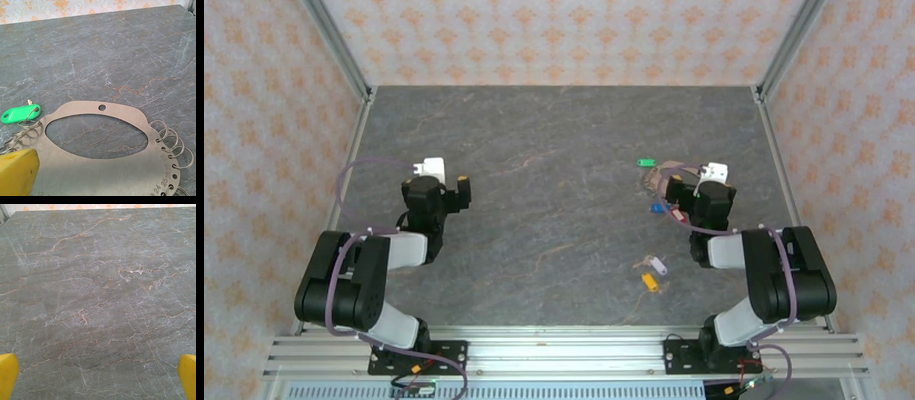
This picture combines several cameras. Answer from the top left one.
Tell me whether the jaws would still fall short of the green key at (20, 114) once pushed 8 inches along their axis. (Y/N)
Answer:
N.
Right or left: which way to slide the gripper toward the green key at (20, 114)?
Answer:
Left.
